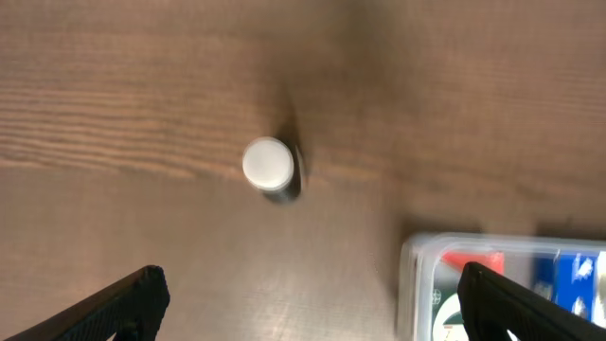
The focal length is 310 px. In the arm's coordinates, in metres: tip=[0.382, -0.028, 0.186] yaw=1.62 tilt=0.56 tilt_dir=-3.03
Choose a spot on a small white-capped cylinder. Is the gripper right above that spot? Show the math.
Small white-capped cylinder: pixel (272, 166)
Spot straight below the gripper: (311, 229)
Error right in the picture ≈ -0.022 m
Error up in the picture ≈ 0.045 m
Picture right, in the arm's axes = (cos(yaw), sin(yaw)) = (cos(1.62), sin(1.62)) = (-0.049, 0.999)
Picture up, in the arm's axes = (-sin(yaw), cos(yaw)) = (-0.999, -0.049)
Move = error right * picture right + error up * picture up = -0.022 * (-0.049, 0.999) + 0.045 * (-0.999, -0.049) = (-0.044, -0.024) m
Target = tip + move = (0.382, -0.028) + (-0.044, -0.024) = (0.338, -0.052) m
Distance to move = sqrt((-0.044)^2 + (-0.024)^2) = 0.050 m
Lined up (within 0.02 m)? 0.050 >= 0.02, so no
